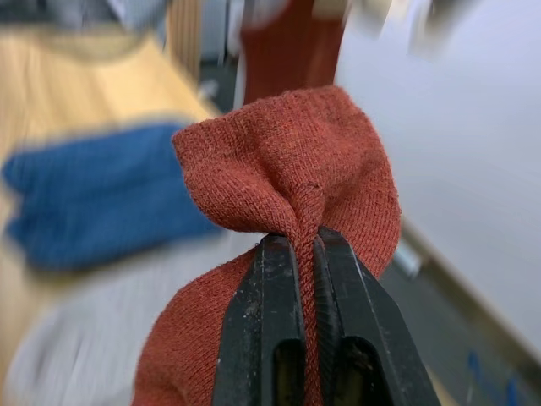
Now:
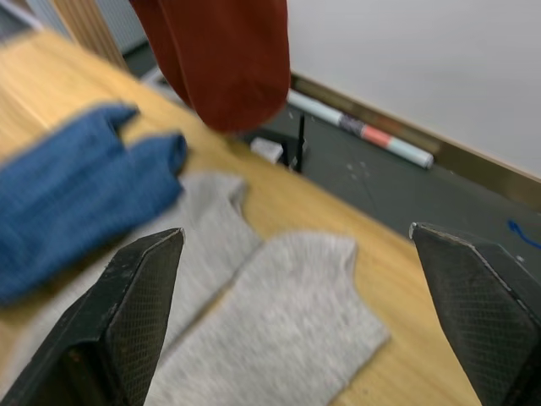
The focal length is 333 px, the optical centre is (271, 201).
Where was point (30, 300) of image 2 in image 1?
[55, 273]
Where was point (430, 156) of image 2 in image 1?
[418, 262]
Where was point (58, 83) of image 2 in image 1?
[141, 85]
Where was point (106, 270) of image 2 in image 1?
on the gripper
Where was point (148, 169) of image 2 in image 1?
hidden
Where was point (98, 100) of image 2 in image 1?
[171, 115]
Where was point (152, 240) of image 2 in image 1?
on the gripper
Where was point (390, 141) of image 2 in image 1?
hidden
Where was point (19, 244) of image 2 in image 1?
[68, 219]
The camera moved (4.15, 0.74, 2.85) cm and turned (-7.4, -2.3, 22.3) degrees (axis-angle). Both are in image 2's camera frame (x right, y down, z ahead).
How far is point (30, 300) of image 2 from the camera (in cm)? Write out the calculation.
Match in image 1: (55, 273)
Lens distortion: small
Without the rotation = (55, 273) rotated by (7.4, 2.3, -22.3) degrees = (113, 298)
Parallax in x = 113 − 30 = 83 px
Pixels from centre = 113 − 271 = -158 px
Depth = (focal length × move right − pixels from centre × move ahead) / parallax = (333 × 4.15 − (-158) × 2.85) / 83 = (1381.95 − (-450.3)) / 83 = 1832.25 / 83 = 22.1 cm
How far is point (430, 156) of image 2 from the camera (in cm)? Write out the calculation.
Match in image 1: (418, 262)
Lens distortion: small
Without the rotation = (418, 262) rotated by (7.4, 2.3, -22.3) degrees = (437, 157)
Parallax in x = 437 − 430 = 7 px, too small to triangulate
Depth by eye ≈ 109.1 cm
